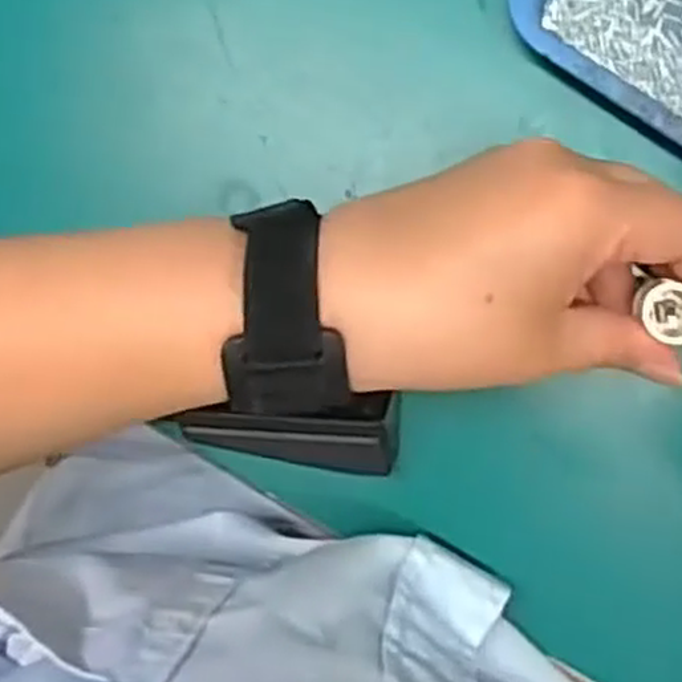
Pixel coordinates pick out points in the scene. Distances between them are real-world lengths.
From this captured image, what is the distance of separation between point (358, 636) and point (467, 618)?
2.14 inches

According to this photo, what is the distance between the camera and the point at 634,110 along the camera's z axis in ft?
0.980

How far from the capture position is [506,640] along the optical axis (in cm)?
33.6

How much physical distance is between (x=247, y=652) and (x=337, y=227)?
11.4 centimetres

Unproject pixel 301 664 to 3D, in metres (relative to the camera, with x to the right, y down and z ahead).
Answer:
(-0.009, 0.077, 0.249)

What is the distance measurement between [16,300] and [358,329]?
11.0cm

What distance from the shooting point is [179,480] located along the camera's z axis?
44.5cm

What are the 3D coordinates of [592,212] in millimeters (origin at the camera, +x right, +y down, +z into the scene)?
(71, -36, 259)

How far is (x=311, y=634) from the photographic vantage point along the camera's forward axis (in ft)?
0.862

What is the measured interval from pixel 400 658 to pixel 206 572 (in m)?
0.065

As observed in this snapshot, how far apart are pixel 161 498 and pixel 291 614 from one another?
181 mm

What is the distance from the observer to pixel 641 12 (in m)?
0.311

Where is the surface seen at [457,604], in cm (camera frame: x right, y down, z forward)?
(3.7, 8.0, 31.3)

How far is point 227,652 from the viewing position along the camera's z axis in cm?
24.8

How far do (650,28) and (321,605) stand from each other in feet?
0.705

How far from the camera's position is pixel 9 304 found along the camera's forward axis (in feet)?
0.976

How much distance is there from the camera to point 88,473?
46.7 centimetres

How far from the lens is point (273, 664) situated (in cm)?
24.5
